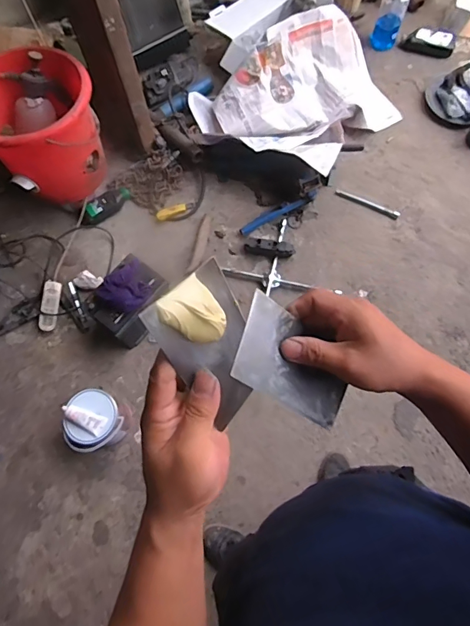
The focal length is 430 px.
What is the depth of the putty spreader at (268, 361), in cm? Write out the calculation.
Edges: (243, 332), (346, 389)
Actual span ≈ 10.5 cm
Apparent span = √((346 − 243)² + (389 − 332)²) = 118 px
Depth = focal length × actual span / apparent span = 430 × 10.5 / 118 = 38.3 cm
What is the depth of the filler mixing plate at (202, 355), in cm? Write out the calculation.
Edges: (149, 305), (229, 424)
Actual span ≈ 10.7 cm
Apparent span = √((229 − 149)² + (424 − 305)²) = 143 px
Depth = focal length × actual span / apparent span = 430 × 10.7 / 143 = 32.2 cm
